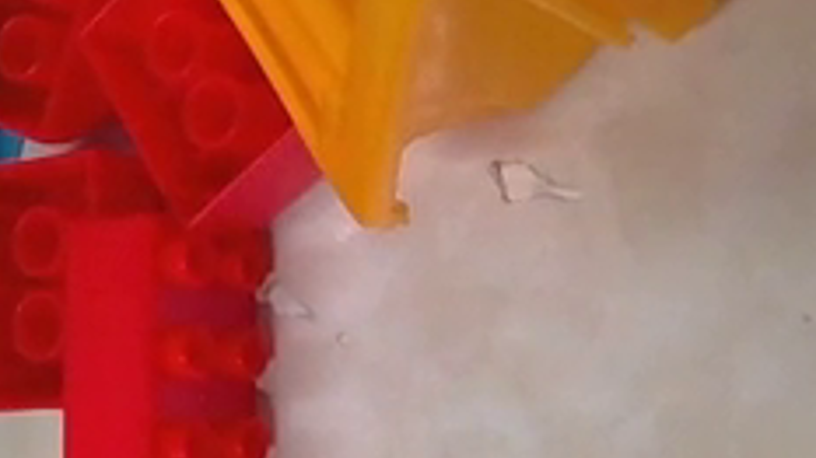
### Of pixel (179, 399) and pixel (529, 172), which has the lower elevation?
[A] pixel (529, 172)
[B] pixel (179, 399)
A

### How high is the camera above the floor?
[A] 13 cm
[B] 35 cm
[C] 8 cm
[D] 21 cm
D

